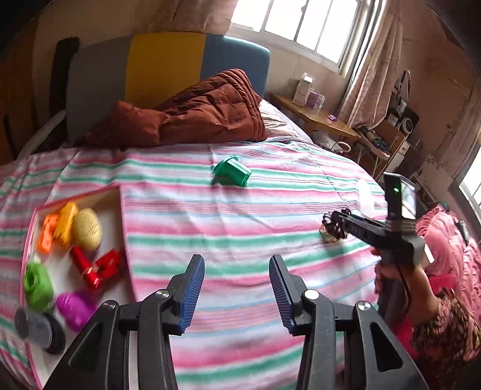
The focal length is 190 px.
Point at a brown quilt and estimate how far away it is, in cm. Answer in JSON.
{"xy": [219, 109], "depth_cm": 47.3}
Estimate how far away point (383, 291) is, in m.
0.18
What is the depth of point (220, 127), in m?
0.43
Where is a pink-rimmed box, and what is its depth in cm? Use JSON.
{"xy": [105, 201], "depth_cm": 24.4}
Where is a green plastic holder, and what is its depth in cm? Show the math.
Position in the image: (229, 167)
Endpoints: (219, 162), (249, 176)
Span in pixels = √((249 − 219)² + (176 − 162)²) = 33 px
True span ≈ 6.4 cm
Depth = focal length × true span / span in pixels = 190 × 6.4 / 33 = 36.8 cm
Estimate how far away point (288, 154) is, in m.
0.51
